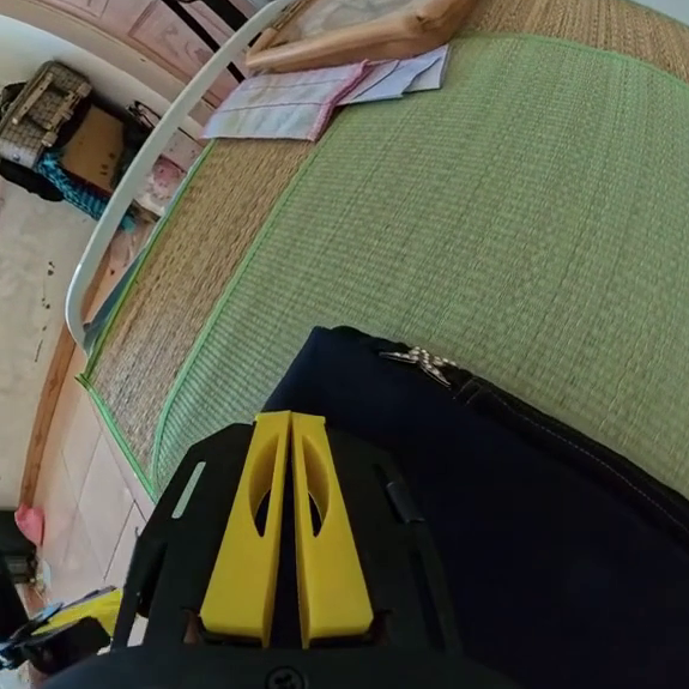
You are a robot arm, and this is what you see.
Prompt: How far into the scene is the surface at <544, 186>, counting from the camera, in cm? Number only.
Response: 29.1

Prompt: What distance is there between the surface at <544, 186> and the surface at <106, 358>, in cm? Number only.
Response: 75.4

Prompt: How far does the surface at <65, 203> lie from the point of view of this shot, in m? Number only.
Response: 2.126

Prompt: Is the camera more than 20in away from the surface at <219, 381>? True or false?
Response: False.

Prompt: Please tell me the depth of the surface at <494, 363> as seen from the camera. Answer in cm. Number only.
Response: 26.6

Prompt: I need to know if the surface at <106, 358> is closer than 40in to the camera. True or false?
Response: True.

